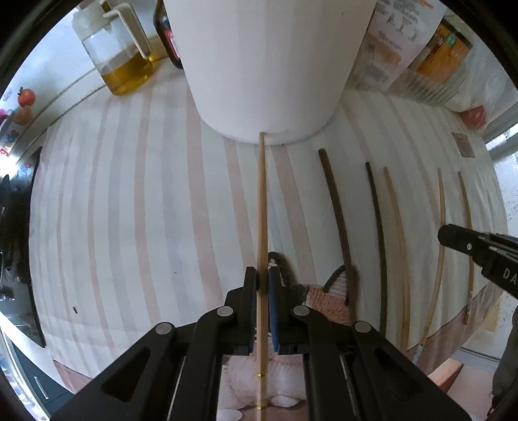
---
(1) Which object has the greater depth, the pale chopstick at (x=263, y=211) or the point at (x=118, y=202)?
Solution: the point at (x=118, y=202)
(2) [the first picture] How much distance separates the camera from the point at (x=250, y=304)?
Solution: around 3.2 inches
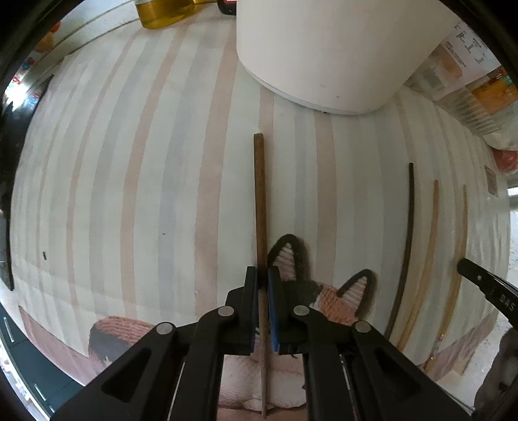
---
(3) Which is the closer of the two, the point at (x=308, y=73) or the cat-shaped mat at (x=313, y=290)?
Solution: the point at (x=308, y=73)
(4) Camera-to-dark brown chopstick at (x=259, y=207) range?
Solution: around 5.3 inches
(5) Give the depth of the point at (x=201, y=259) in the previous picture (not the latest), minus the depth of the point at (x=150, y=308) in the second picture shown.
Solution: 1.6 inches
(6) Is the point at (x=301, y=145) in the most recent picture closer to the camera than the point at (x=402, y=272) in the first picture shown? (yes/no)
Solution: yes
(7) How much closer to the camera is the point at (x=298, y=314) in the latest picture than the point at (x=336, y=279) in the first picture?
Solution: 3.7 inches
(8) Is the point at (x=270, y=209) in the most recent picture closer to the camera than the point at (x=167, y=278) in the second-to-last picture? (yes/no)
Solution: yes
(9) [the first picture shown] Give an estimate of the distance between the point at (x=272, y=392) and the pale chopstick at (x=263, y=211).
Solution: around 6.8 inches
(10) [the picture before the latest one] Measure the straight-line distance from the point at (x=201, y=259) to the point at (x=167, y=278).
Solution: around 1.5 inches
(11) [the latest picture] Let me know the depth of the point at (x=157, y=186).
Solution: around 5.2 inches
